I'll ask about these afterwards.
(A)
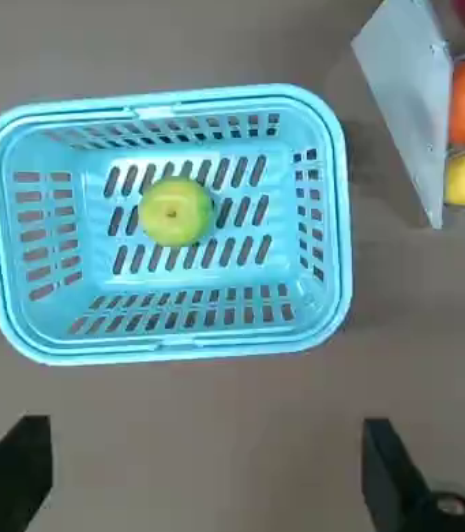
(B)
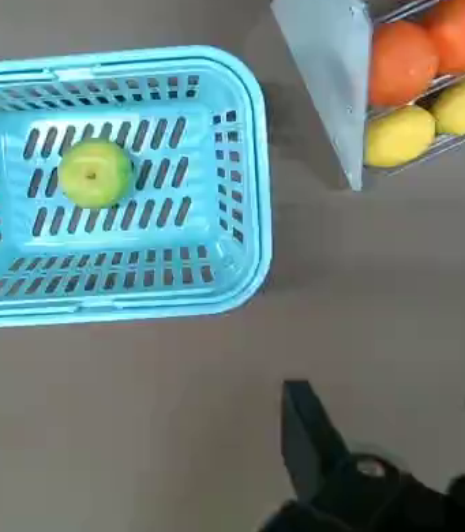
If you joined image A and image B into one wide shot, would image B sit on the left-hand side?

no

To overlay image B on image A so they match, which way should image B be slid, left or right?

right

